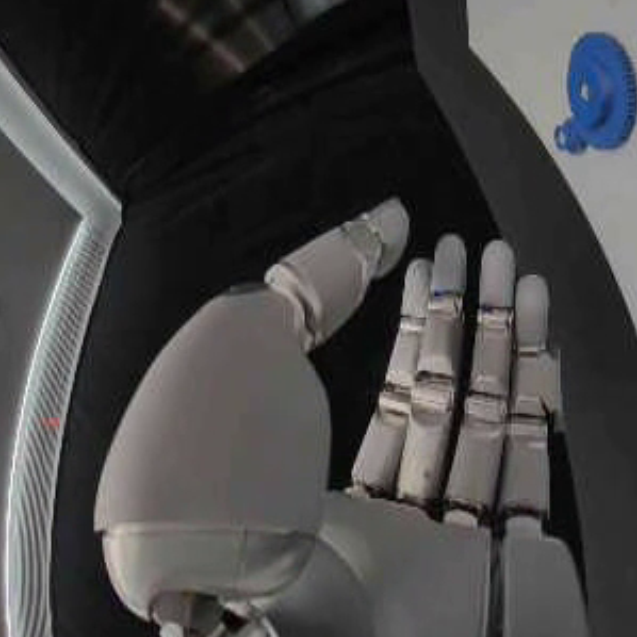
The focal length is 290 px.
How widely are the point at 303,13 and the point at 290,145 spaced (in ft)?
1.417

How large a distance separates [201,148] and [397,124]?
0.997 m

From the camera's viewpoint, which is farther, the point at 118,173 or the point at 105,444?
the point at 118,173

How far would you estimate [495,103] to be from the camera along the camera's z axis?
0.905ft

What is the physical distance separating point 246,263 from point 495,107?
0.737m

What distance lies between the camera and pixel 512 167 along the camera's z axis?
284 millimetres

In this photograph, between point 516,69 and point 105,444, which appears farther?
point 105,444

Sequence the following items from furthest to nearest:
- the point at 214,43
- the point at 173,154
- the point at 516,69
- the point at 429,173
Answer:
1. the point at 173,154
2. the point at 214,43
3. the point at 429,173
4. the point at 516,69

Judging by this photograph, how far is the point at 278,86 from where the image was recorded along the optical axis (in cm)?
109.8

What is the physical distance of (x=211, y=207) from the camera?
3.468 feet

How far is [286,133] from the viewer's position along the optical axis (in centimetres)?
103.3

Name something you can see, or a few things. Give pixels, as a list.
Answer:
- gear [599,86]

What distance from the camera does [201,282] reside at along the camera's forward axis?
92.5 cm

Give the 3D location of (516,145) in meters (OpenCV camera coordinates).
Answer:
(0.221, -0.159, 0.256)

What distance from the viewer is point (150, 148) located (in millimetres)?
1311

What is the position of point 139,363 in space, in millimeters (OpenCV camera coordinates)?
(-655, 127, 937)

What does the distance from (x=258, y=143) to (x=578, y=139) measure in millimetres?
1143

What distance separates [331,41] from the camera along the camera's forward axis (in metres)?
0.963
